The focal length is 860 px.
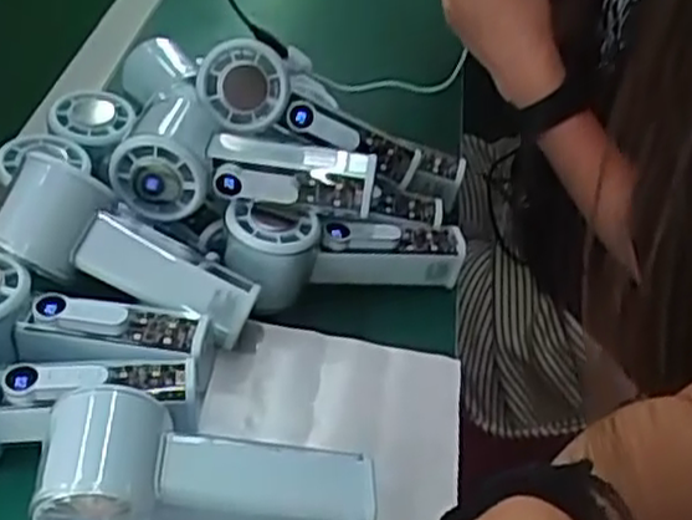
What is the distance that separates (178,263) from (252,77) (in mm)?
139

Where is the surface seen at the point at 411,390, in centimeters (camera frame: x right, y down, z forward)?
(3.8, 7.4, 49.5)

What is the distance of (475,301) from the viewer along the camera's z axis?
2.844 feet

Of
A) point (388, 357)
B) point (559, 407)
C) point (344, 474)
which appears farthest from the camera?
point (559, 407)

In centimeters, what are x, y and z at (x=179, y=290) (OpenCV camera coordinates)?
(-9.3, 1.7, 47.8)

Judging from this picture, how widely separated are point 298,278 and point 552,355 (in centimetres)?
36.5

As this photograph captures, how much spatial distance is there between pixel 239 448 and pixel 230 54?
10.37 inches

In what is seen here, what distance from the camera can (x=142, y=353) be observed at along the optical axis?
0.439 m

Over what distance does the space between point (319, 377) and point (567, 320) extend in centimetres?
35.4

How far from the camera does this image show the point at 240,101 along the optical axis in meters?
0.552

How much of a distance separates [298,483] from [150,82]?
15.50 inches

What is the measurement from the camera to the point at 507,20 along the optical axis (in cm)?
63.4

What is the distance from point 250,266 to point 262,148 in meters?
0.072

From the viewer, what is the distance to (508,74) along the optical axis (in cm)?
64.4

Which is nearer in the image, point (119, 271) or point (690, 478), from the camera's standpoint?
point (690, 478)

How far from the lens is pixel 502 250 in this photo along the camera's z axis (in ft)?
2.896

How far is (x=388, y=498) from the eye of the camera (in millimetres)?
440

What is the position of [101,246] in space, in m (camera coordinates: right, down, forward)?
(-0.134, -0.007, 0.468)

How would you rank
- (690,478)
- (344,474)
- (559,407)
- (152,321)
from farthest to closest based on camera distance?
(559,407)
(152,321)
(344,474)
(690,478)

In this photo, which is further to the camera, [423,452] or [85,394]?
[423,452]

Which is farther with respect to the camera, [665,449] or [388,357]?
[388,357]

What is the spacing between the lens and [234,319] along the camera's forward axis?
475 millimetres

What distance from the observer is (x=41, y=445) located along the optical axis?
1.395 feet
